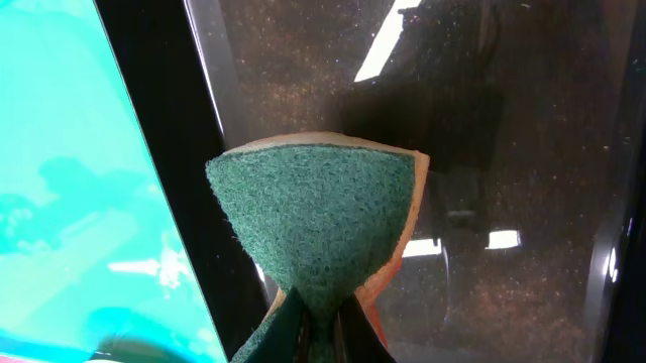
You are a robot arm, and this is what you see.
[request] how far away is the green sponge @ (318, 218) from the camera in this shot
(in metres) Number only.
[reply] 0.078
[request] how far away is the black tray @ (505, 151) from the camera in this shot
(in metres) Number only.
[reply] 0.129
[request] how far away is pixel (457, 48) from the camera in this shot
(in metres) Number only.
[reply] 0.120
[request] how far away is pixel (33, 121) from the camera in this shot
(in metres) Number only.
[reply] 0.208
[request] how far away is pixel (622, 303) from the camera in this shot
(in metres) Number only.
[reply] 0.136
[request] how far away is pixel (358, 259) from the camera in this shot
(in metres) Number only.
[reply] 0.078
